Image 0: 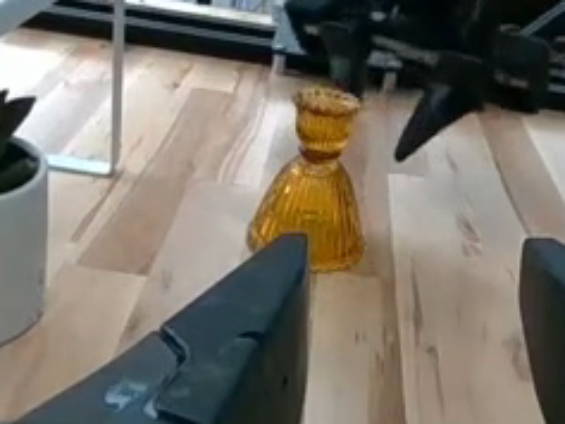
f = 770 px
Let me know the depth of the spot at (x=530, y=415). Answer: Around 0.36m.
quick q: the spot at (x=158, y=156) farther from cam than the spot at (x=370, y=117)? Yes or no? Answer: No.
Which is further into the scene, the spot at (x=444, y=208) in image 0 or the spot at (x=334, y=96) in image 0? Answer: The spot at (x=444, y=208) in image 0.
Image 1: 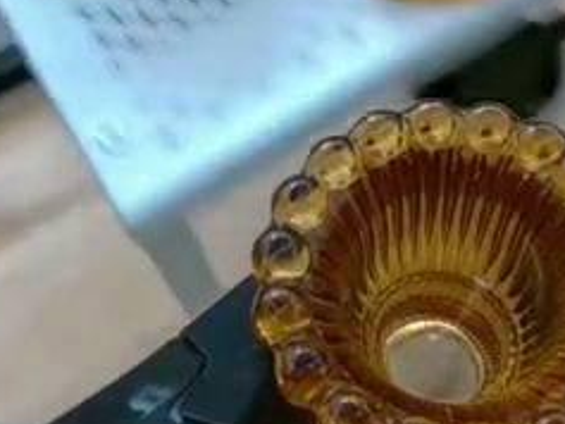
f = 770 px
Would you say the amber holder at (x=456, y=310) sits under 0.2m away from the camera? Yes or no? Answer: Yes.
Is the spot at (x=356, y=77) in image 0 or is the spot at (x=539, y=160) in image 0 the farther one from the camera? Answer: The spot at (x=539, y=160) in image 0.
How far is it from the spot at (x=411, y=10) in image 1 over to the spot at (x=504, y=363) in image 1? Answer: Around 0.18m.
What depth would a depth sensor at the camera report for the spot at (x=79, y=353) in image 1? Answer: Around 0.38m.
